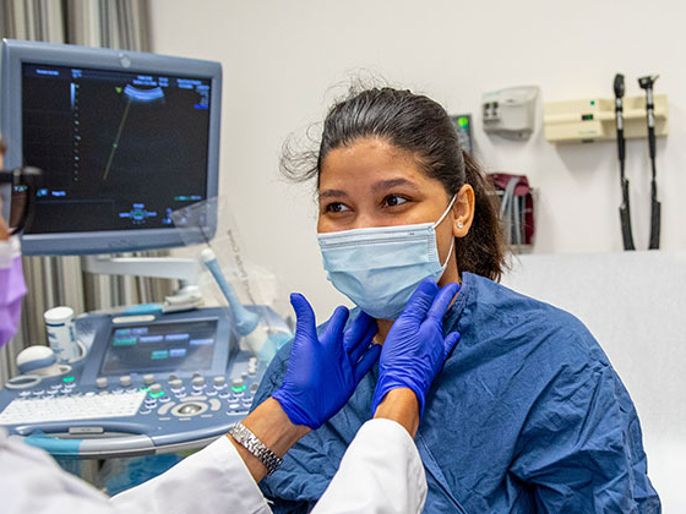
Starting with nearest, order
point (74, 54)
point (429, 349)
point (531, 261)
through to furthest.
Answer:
point (429, 349) → point (74, 54) → point (531, 261)

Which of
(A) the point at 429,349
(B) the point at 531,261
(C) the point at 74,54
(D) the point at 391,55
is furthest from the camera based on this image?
(D) the point at 391,55

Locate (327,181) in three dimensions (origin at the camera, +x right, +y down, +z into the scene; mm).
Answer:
(-29, -139, 1288)

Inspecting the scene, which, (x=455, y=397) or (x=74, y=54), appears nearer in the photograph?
(x=455, y=397)

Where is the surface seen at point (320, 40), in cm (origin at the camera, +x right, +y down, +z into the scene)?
(-8, -80, 259)

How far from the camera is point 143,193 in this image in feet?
6.23

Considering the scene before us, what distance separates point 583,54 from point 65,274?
183 centimetres

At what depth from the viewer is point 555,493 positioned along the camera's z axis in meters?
1.08

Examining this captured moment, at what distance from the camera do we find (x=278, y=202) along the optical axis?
2.76 metres

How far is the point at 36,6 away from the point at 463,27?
142 centimetres

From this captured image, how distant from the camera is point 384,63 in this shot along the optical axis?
2505 millimetres

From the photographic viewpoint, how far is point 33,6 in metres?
2.23

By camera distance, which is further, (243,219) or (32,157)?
(243,219)

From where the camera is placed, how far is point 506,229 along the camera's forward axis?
231cm

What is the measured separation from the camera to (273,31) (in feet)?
8.70

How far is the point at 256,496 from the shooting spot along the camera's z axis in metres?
1.12

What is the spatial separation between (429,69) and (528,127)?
0.41m

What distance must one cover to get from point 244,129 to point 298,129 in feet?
0.79

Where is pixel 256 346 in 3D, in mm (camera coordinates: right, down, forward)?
(-230, 240, 1850)

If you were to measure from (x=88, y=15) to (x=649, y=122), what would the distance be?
189 cm

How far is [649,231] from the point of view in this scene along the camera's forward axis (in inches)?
88.4

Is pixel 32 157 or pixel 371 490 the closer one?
pixel 371 490

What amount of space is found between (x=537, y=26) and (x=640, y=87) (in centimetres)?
37
